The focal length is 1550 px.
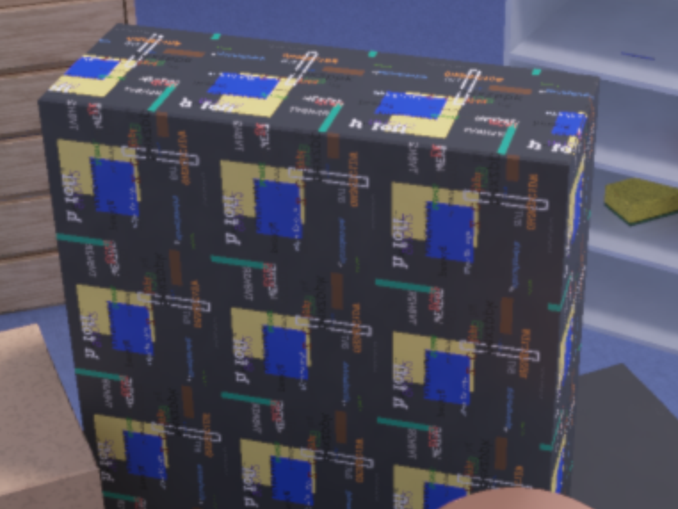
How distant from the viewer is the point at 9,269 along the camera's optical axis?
228.2cm

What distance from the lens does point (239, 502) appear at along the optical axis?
1.723 ft

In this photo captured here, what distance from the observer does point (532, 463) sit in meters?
0.480

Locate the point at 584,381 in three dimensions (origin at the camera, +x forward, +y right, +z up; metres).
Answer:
(0.688, 0.110, -0.057)

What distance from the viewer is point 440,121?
444 millimetres

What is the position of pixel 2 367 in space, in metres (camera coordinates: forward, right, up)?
(0.543, -0.116, -0.039)

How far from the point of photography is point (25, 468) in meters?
0.496

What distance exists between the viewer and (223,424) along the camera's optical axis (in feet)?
1.669

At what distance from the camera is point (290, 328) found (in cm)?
48.0

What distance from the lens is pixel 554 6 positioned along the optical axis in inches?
86.97

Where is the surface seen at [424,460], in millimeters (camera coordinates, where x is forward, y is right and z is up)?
(492, 27, -65)

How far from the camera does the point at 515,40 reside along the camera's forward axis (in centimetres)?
211.0
